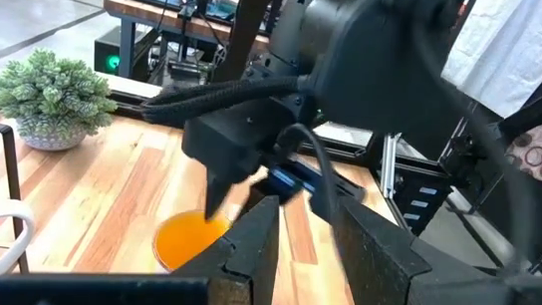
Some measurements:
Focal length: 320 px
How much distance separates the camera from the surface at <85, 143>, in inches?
21.8 in.

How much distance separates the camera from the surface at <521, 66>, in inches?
88.1 in.

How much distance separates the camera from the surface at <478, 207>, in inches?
100.4 in.

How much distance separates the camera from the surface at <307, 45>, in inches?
7.0 in.

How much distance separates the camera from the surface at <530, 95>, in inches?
84.9 in.

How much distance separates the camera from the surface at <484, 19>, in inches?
100.8 in.

